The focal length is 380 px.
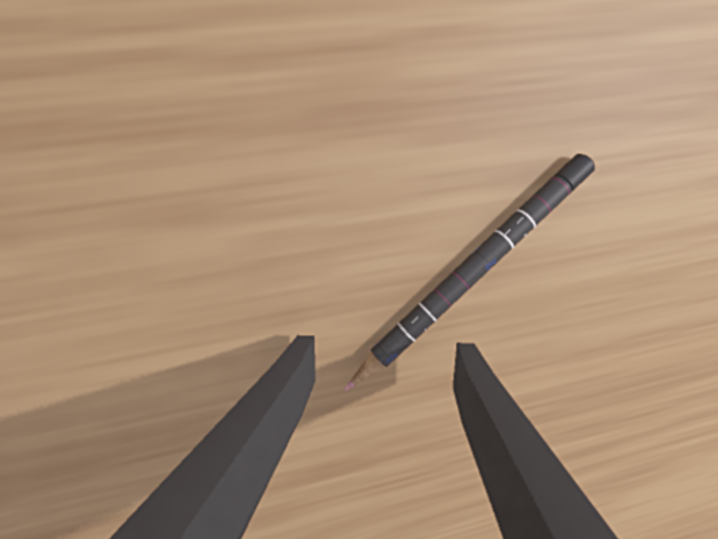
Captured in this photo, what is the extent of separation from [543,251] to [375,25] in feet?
0.361

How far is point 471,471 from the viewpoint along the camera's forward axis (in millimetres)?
184

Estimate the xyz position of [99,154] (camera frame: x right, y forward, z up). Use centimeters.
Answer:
(-8.3, 12.8, 3.7)

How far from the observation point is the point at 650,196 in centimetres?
16.3

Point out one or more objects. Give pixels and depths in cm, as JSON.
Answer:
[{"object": "pen", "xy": [475, 266], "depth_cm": 14.7}]

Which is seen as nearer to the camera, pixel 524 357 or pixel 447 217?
pixel 447 217

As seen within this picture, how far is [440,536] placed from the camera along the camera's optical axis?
0.191 m

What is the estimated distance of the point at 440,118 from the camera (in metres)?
0.141

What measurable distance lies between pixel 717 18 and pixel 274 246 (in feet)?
0.649

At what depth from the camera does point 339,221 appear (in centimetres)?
14.5

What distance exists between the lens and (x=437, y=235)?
152mm

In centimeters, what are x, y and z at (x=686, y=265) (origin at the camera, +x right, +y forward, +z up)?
(15.7, 17.4, 0.2)

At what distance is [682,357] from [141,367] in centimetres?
25.2

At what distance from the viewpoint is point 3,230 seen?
12.9 centimetres

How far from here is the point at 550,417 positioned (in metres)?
0.184

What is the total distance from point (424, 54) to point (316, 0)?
0.129 feet
